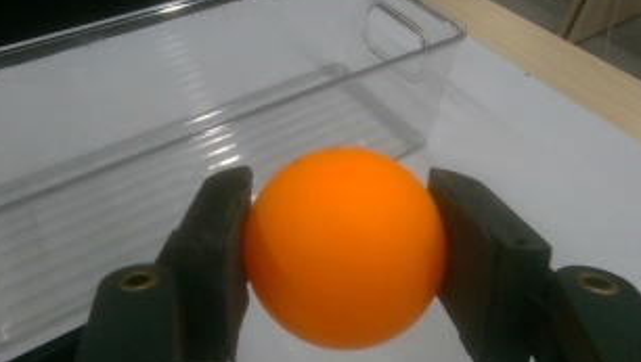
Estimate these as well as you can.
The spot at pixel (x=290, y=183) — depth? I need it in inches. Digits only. 3.0
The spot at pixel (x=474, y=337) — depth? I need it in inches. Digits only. 3.0
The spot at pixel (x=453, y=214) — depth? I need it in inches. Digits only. 3.2
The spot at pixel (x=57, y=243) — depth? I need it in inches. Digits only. 6.5
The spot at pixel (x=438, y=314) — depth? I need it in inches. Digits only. 8.0
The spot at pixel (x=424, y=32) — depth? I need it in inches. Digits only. 9.4
